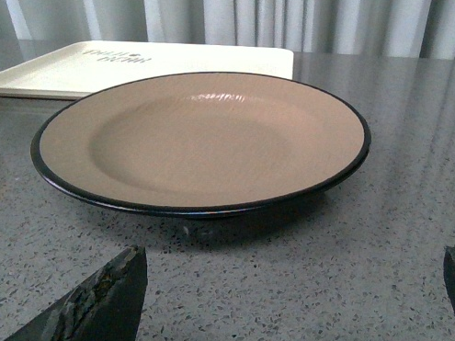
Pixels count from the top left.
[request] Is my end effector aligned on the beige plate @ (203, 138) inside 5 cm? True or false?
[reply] False.
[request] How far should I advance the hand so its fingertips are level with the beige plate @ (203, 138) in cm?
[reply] About 20.2 cm.
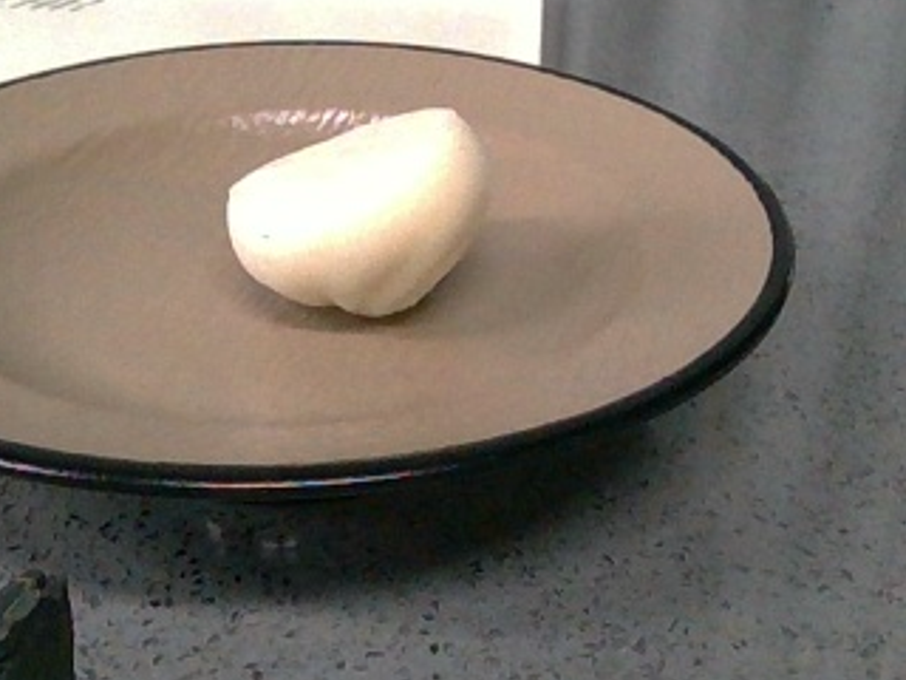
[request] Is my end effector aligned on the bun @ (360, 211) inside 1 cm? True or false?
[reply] False.
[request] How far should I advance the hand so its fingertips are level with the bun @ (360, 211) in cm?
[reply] About 13.9 cm.
